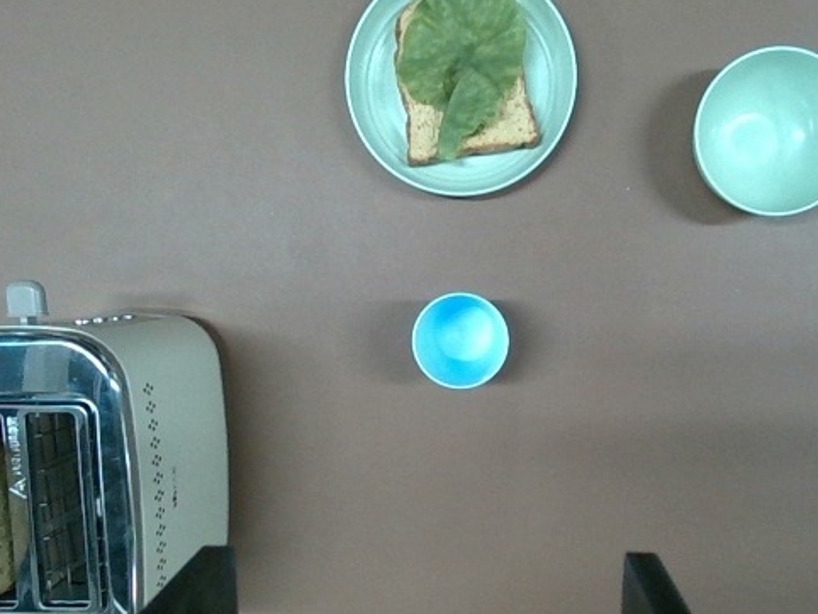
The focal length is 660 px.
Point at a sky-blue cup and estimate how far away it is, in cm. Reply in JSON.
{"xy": [460, 333], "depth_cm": 59.8}
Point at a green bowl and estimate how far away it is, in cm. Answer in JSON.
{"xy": [778, 128], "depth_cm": 57.0}
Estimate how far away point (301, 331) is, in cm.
61.2
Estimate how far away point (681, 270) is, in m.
0.594
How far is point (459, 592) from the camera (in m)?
0.631
